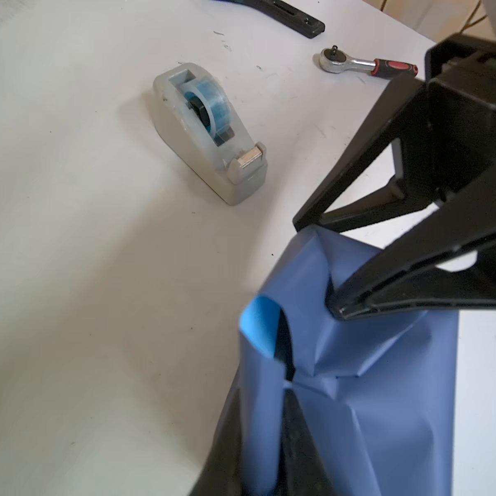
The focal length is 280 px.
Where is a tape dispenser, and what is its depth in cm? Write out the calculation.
Location: (205, 133)
Edges: (177, 155), (236, 112)
Span in the image = √((236 − 177)² + (155 − 112)²) = 73 px
Physical span ≈ 6.7 cm
Depth = focal length × physical span ÷ span in the image = 280 × 6.7 ÷ 73 = 25.7 cm
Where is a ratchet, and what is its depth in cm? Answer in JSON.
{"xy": [364, 64], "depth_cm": 37.2}
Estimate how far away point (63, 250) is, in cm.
22.2
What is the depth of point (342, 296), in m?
0.10
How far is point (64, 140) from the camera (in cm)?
25.4
